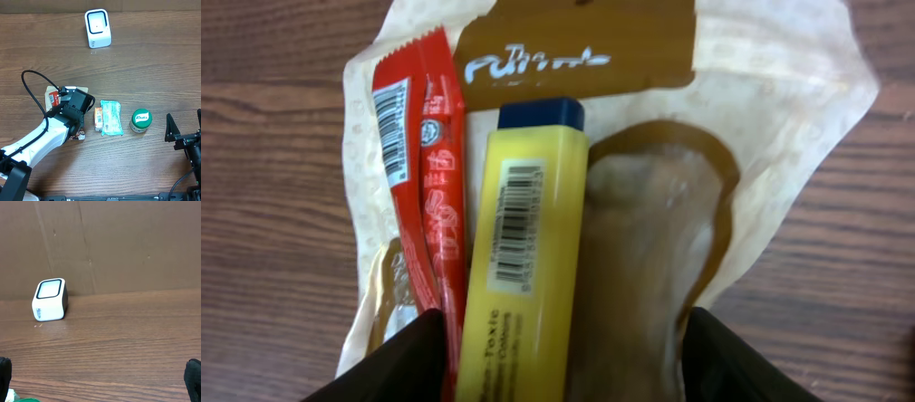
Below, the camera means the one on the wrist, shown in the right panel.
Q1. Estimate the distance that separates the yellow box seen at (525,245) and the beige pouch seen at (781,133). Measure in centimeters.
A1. roughly 8.6 centimetres

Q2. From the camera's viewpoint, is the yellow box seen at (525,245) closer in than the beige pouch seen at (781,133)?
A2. yes

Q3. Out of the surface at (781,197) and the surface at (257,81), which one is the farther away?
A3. the surface at (257,81)

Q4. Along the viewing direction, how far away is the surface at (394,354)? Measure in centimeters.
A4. roughly 7.2 centimetres

